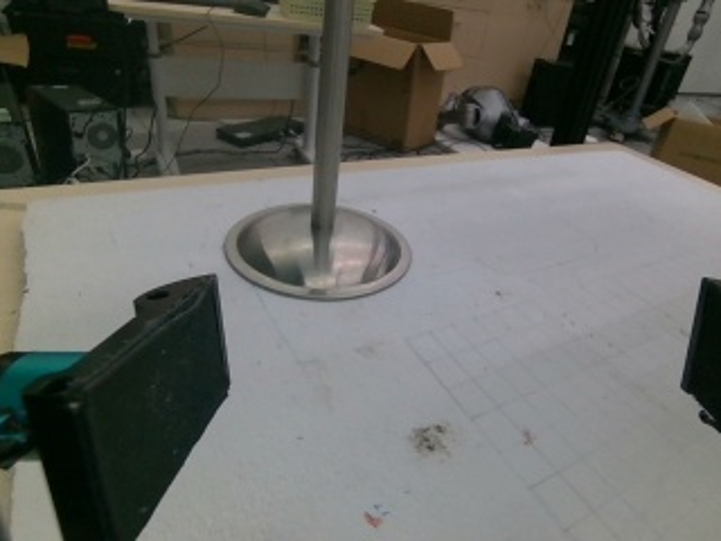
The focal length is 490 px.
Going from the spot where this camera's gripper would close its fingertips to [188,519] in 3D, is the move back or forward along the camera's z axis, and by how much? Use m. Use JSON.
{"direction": "forward", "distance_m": 0.098}

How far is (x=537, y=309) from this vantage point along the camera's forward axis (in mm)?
366

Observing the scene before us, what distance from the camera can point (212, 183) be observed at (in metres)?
0.509

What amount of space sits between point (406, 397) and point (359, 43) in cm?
225.0

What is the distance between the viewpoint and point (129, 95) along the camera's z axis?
8.157 feet

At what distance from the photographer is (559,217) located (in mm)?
518

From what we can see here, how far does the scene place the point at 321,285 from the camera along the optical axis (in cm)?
35.5

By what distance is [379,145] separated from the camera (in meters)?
2.485

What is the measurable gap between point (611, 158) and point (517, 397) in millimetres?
605

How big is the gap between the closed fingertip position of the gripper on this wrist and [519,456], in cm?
17.7

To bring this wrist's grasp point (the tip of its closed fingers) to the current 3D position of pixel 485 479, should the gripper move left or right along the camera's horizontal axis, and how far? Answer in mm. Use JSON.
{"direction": "right", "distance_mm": 41}

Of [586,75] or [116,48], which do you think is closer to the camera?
[586,75]

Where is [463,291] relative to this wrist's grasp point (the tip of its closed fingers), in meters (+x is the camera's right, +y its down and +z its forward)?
(0.060, 0.010, 0.264)

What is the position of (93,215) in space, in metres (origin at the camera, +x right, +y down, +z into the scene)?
(-0.213, -0.044, 0.411)

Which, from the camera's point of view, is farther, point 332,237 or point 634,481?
point 332,237

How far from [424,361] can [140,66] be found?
2608mm

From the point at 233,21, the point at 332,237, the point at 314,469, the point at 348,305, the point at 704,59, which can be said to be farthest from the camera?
the point at 704,59

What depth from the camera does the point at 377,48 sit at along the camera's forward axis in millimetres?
2204

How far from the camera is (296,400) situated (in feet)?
0.880

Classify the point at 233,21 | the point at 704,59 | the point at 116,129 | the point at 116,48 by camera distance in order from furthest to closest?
the point at 704,59 → the point at 116,48 → the point at 116,129 → the point at 233,21

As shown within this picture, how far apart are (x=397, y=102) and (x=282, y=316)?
217.2cm

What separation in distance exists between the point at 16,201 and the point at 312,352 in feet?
1.039

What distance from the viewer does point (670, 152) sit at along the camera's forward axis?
94.78 inches

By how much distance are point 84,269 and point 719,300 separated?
366 millimetres

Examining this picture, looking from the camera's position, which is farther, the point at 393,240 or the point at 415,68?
the point at 415,68

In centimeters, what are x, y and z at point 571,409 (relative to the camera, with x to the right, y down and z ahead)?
(12.6, 8.3, 28.1)

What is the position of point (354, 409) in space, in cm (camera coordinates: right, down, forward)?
(-0.2, 7.5, 26.7)
